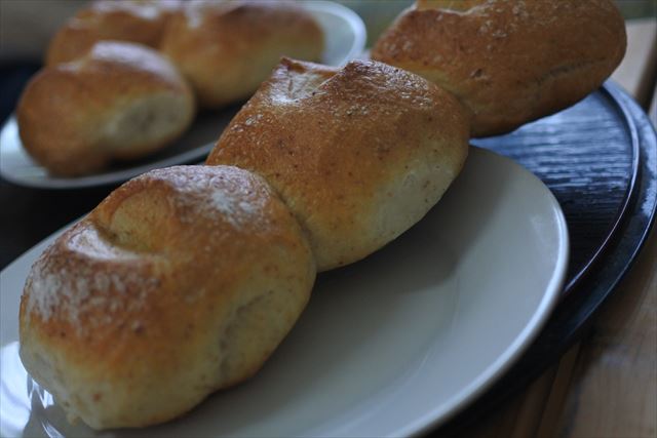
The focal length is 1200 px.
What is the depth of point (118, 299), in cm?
29.0
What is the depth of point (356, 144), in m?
0.327
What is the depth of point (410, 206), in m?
0.331
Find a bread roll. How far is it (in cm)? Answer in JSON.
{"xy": [163, 295], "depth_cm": 28.9}
